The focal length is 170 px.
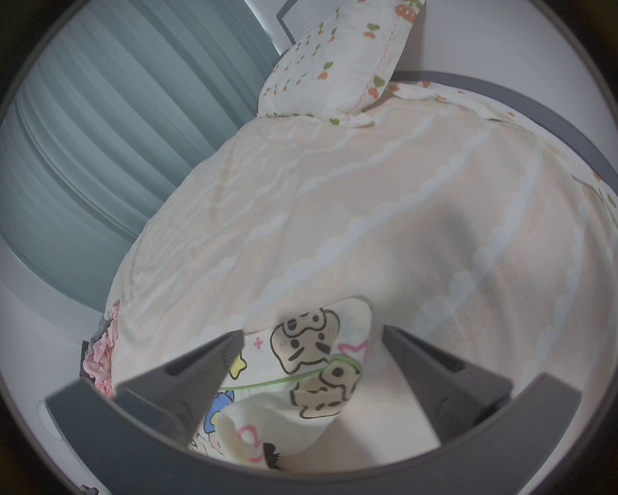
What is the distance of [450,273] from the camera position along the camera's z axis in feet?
0.280

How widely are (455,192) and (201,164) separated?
98.2 cm

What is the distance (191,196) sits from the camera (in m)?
0.443

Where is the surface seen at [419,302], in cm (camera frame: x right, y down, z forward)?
(6.6, 3.2, 8.5)

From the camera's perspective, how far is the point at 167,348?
0.504 ft

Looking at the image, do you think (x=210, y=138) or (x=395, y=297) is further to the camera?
(x=210, y=138)

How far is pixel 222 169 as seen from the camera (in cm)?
40.7

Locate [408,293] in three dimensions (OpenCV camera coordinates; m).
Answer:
(0.061, 0.027, 0.091)

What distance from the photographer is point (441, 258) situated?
93mm

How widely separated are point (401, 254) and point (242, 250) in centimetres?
15.4

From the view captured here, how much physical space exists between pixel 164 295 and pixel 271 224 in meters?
0.238

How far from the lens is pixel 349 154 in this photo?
0.623ft

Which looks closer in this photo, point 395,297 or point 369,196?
point 395,297

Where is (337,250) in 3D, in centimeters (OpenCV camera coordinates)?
(2.2, 0.2, 12.5)

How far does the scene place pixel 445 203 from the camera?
0.110m

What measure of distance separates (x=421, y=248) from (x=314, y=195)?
11.2 centimetres

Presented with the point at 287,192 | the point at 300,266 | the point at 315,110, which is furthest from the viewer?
the point at 315,110

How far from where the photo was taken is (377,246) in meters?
0.115

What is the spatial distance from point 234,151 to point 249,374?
0.567 meters

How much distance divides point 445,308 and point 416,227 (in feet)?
0.201

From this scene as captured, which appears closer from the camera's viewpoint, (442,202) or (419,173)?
(442,202)

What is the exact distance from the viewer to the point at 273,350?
10.0cm

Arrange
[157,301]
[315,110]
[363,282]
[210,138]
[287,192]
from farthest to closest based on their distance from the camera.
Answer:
1. [210,138]
2. [315,110]
3. [157,301]
4. [287,192]
5. [363,282]
